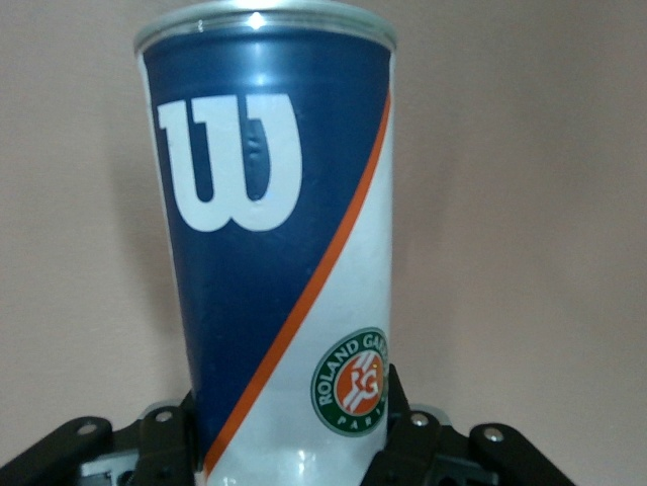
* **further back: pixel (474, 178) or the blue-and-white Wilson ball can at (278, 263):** pixel (474, 178)
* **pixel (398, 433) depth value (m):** 0.107
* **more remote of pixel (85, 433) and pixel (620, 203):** pixel (620, 203)
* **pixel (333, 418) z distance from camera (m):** 0.101
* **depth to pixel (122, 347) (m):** 0.168
